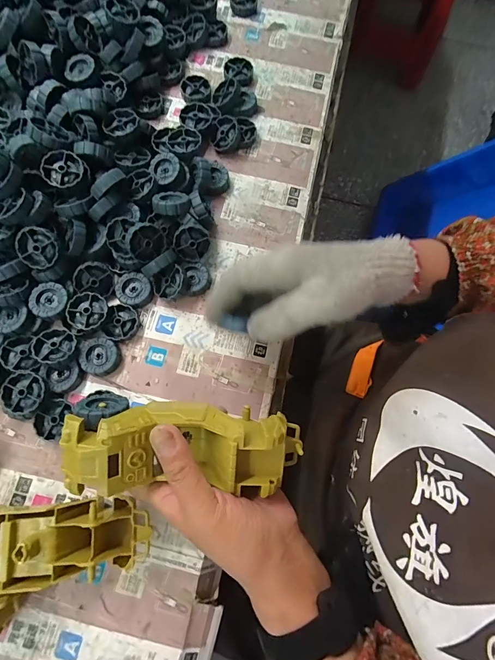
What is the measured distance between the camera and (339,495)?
369 millimetres

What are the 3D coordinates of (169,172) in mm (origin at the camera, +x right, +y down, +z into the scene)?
(-89, -178, 390)

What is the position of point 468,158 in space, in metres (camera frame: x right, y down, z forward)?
(0.608, -0.471, 0.949)

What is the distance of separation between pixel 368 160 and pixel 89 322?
4.224 feet

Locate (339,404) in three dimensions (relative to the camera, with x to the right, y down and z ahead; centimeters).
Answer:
(10.8, 8.7, 40.5)

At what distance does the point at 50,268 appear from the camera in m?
0.357

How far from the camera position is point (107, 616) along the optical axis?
304 millimetres

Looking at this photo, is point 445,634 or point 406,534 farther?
point 406,534

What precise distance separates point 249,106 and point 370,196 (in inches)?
32.70

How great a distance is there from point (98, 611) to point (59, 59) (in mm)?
569

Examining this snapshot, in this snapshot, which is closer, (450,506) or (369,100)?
(450,506)

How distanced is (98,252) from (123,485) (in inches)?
9.42

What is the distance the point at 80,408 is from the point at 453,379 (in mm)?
266

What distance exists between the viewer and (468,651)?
17.5 centimetres

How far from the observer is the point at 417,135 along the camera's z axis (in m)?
1.257

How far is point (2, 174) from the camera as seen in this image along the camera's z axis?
338 mm

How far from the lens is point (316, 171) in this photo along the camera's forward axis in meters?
0.445

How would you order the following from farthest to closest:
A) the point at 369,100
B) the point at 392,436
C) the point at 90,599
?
1. the point at 369,100
2. the point at 90,599
3. the point at 392,436

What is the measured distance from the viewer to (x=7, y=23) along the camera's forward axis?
0.387m

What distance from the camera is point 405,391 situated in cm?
26.6

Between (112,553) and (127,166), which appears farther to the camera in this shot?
(127,166)

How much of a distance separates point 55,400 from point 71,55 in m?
0.401

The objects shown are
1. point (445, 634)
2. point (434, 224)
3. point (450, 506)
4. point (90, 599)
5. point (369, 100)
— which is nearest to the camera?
point (445, 634)
